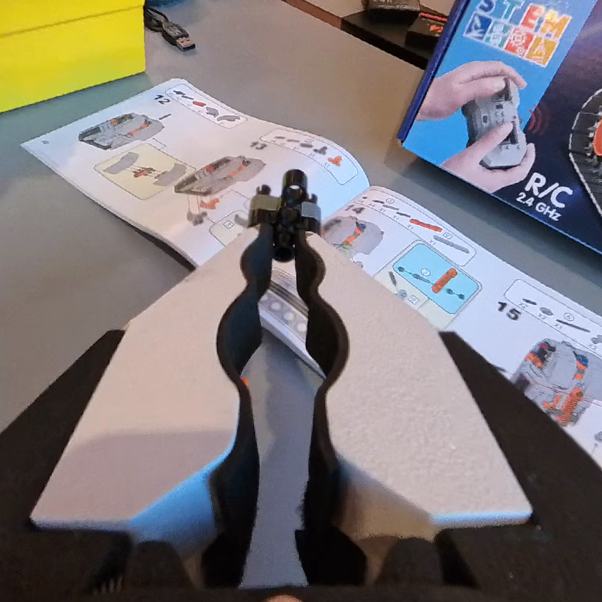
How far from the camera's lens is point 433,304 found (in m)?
0.249

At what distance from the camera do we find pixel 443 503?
6.8 centimetres

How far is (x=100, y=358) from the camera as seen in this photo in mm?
89

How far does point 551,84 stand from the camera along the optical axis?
248mm

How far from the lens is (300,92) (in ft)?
1.246

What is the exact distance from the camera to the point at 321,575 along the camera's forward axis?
0.576ft

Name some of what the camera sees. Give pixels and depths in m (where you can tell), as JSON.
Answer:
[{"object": "open instruction booklet", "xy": [440, 260], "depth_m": 0.268}, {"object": "USB cable", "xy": [174, 37]}]

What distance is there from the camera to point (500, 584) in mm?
60
